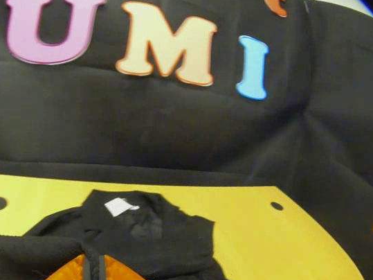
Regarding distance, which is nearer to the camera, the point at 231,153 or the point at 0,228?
the point at 0,228

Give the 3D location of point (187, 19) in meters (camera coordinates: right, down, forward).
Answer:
(0.048, -0.446, 0.633)

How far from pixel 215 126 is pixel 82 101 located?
1.453ft

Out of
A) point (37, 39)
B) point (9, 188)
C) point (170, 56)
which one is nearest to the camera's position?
point (9, 188)

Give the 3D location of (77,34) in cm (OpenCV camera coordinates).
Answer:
(-26.8, -35.0, 49.8)

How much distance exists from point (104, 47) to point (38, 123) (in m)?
0.312

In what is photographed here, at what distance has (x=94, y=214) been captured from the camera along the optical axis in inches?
14.84

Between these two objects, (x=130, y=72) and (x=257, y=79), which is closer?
(x=130, y=72)

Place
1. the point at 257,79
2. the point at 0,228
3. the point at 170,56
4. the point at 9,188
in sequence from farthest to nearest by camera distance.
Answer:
the point at 257,79 > the point at 170,56 > the point at 9,188 > the point at 0,228

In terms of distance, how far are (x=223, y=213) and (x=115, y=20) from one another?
2.351ft

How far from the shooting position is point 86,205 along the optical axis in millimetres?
395

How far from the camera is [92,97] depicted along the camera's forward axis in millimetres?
562

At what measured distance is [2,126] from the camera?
459mm

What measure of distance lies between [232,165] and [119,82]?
0.535 metres

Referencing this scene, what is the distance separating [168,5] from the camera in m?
0.598

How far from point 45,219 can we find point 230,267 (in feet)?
1.336

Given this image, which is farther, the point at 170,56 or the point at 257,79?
the point at 257,79

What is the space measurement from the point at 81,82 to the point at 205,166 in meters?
0.524

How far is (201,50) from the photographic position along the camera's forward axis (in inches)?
26.54

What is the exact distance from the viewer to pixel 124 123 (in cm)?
62.1

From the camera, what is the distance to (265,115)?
859 mm

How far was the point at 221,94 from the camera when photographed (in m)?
0.741

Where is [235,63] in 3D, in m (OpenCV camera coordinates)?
(0.200, -0.304, 0.743)
